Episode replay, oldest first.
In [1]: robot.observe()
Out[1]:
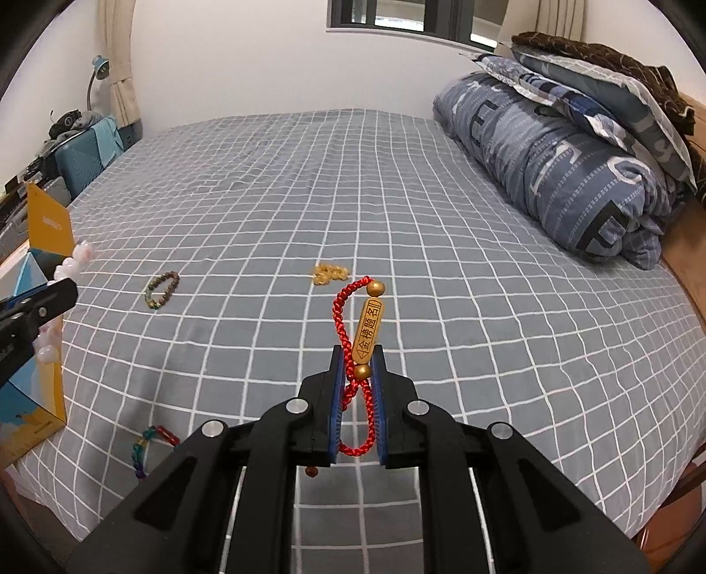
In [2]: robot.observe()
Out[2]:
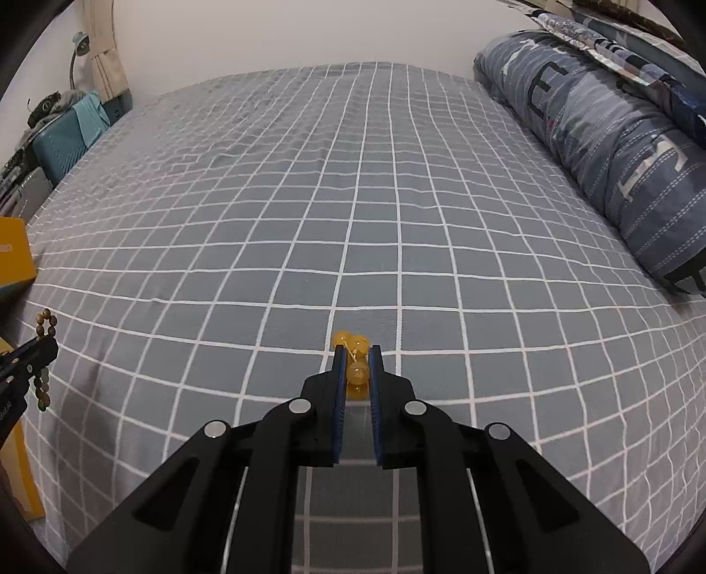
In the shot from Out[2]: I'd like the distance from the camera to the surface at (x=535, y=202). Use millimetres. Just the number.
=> 325
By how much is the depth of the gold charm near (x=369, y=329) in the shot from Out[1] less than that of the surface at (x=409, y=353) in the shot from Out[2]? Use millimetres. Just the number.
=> 67
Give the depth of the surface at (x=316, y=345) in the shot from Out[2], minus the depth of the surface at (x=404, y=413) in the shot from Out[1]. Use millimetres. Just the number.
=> 109
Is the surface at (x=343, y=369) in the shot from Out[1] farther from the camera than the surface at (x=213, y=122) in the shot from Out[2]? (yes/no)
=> No.
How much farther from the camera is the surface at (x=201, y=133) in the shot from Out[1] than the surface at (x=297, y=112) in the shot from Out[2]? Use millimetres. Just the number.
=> 314
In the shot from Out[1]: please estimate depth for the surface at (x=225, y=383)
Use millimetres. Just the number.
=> 221
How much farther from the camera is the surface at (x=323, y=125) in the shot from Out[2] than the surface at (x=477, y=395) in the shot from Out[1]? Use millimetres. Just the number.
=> 229
